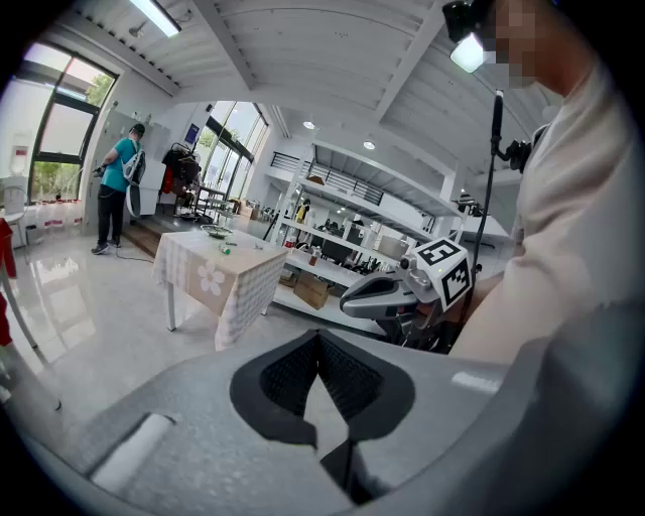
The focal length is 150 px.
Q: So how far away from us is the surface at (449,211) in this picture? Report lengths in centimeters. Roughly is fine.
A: approx. 146 cm
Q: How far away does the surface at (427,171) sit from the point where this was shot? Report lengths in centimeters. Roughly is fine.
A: approx. 594 cm
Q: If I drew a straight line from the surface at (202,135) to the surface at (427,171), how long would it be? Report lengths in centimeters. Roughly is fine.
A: approx. 907 cm
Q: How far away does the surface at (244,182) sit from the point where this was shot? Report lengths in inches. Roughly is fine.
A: approx. 237 in
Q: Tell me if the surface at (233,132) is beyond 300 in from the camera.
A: no
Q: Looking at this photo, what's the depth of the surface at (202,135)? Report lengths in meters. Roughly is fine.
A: approx. 2.94 m
